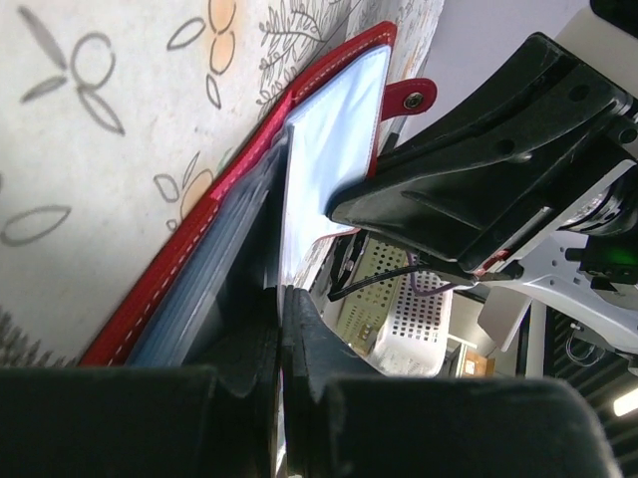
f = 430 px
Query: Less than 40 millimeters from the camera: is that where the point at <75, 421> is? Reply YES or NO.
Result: YES
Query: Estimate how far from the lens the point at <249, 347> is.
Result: 89 millimeters or so.
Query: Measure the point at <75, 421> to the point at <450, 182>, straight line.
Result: Approximately 195 millimeters.
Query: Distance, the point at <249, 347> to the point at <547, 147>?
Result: About 164 millimeters.
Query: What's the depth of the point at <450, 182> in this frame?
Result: I'd estimate 203 millimeters.
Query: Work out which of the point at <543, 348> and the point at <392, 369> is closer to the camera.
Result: I'd say the point at <392, 369>.
